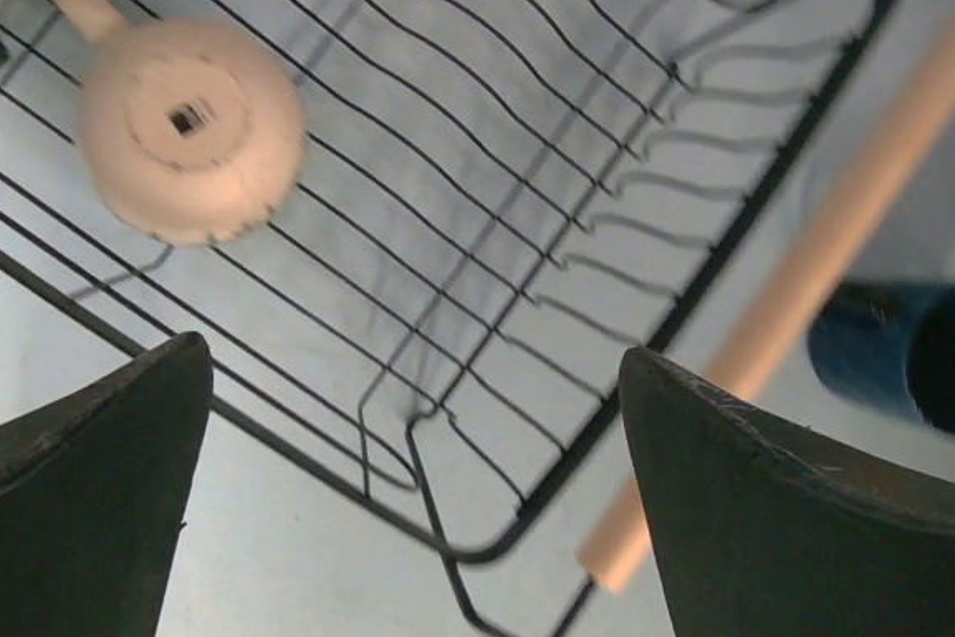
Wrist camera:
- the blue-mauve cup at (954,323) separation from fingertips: 43.0 cm
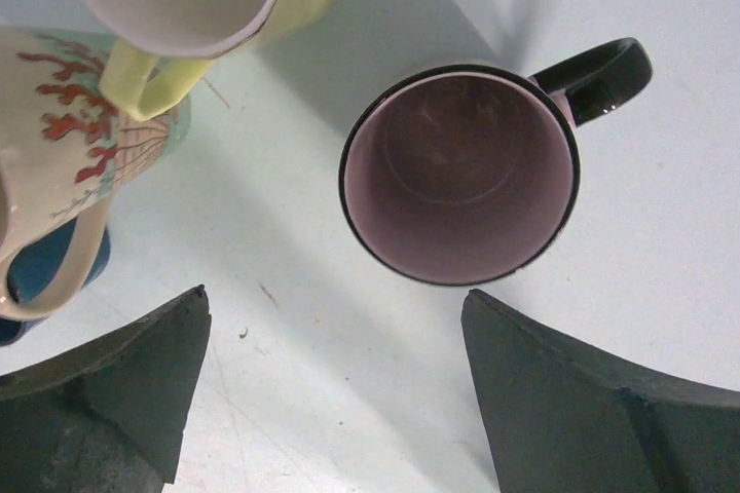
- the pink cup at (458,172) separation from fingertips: 13.4 cm
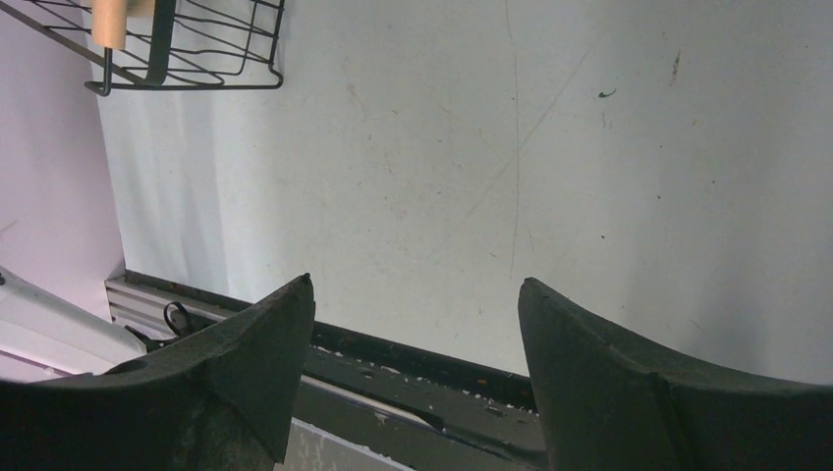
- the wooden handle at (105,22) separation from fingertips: 28.8 cm
